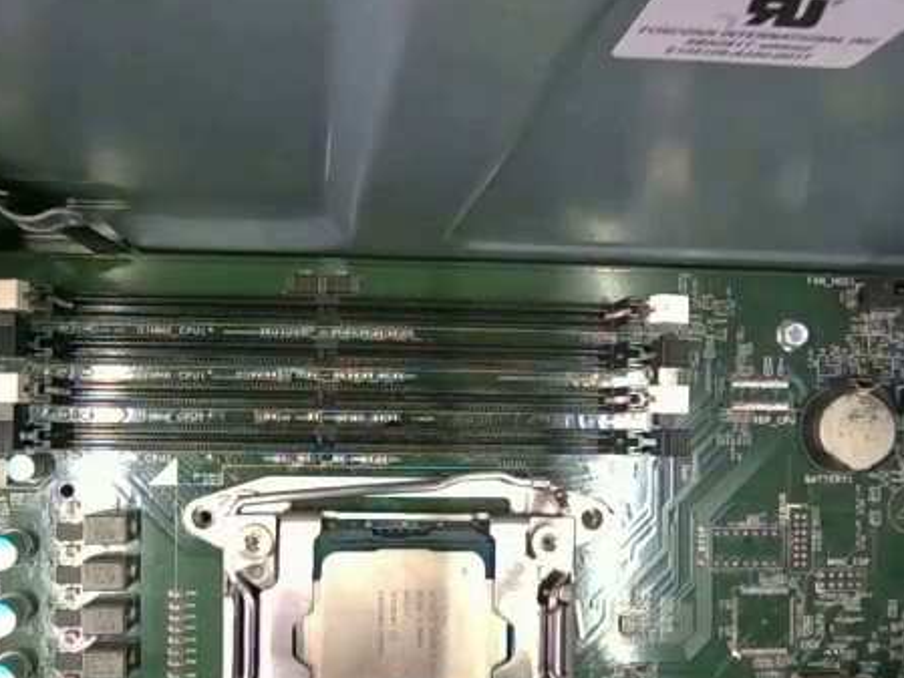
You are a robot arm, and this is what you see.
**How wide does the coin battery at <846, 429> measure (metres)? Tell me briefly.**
In reality, the coin battery at <846, 429> is 0.023 metres wide.

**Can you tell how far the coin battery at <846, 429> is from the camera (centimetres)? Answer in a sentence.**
The camera sees the coin battery at <846, 429> at a depth of 19.6 centimetres.

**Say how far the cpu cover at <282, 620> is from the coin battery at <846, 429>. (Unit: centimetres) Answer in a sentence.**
The distance of the cpu cover at <282, 620> from the coin battery at <846, 429> is about 14.5 centimetres.

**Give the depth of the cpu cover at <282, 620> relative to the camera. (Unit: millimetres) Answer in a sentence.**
Relative to the camera, the cpu cover at <282, 620> sits at a depth of 184 millimetres.

